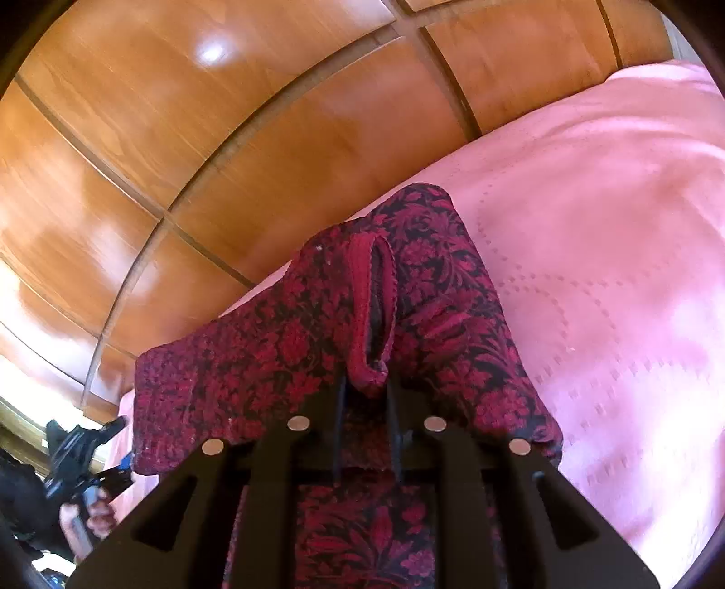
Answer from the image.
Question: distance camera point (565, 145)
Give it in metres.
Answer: ~0.167 metres.

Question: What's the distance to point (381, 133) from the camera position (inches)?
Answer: ~11.1 inches.

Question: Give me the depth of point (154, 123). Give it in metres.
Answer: ~0.215 metres.

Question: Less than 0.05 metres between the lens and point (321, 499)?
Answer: No.

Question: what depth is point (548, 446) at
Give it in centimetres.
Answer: ~7.0 centimetres.

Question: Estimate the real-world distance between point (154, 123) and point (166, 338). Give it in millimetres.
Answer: ~420 millimetres.

